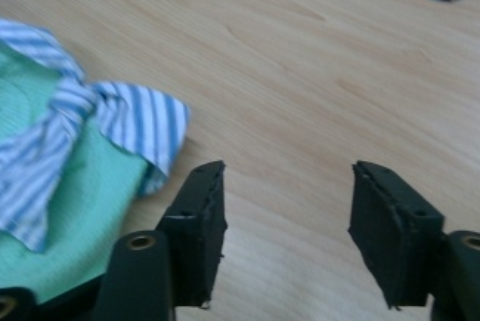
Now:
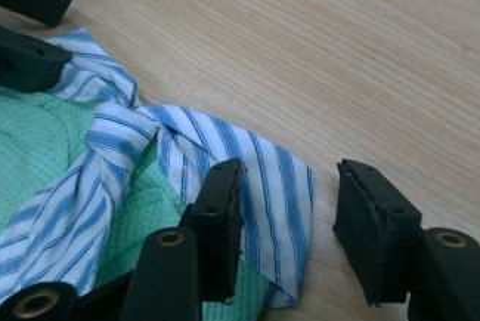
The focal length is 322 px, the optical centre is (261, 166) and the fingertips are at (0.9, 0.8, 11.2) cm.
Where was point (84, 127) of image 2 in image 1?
[44, 96]
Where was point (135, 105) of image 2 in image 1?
[85, 84]
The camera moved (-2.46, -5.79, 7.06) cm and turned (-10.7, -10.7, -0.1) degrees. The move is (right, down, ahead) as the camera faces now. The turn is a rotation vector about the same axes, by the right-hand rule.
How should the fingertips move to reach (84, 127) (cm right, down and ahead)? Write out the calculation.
Same point in image 1: (44, 96)
Lens distortion: small
Without the rotation = (44, 96) rotated by (10.7, 10.7, 0.1) degrees = (113, 40)
Shift in y = 40 - 127 = -87 px
Pixels from centre = 40 - 166 = -126 px
Depth = (focal length · move down - pixels from centre · move ahead) / shift = (322 · (-5.79) - (-126) · 7.06) / (-87) = (-1864.38 - (-889.56)) / (-87) = -974.82 / (-87) = 11.2 cm
Right of the camera = (x - centre x) · depth / focal length = (84 - 261) · 11.2 / 322 = -6.2 cm
Down from the camera = (y - centre y) · depth / focal length = (127 - 166) · 11.2 / 322 = -1.4 cm
Offset = (right, down, depth) - fingertips = (-6.2, -1.4, 11.2) - (0.9, 0.8, 11.2) = (-7.1, -2.2, 0.0) cm
Would the fingertips close on that exact spot? no
